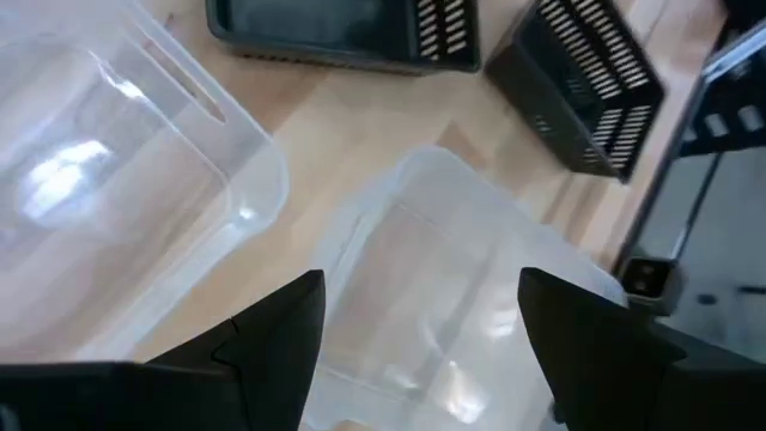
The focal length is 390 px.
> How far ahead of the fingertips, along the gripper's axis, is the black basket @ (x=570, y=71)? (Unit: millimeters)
approximately 295 mm
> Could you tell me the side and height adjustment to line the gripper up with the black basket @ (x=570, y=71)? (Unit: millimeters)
right 163 mm, up 63 mm
